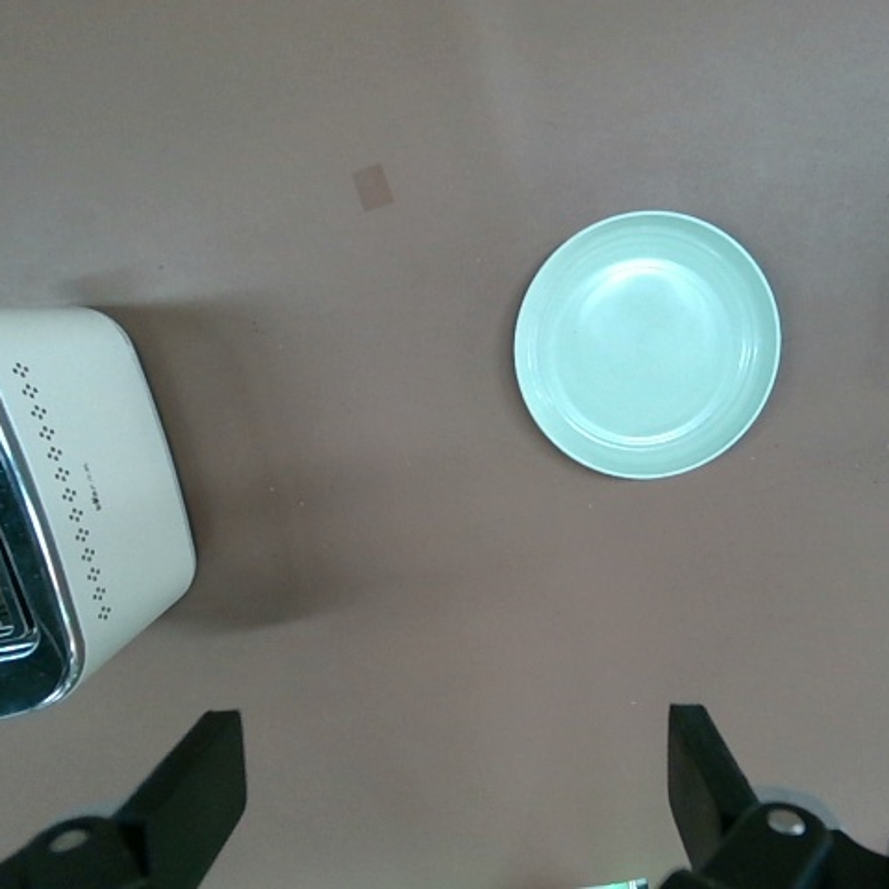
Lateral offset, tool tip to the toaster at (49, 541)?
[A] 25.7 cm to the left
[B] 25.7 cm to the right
A
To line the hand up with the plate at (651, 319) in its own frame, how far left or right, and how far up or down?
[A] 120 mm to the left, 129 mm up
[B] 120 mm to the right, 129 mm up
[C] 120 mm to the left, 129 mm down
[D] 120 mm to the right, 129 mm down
B
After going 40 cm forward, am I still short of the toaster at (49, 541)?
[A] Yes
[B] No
B
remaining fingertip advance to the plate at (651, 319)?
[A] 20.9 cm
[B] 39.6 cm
B
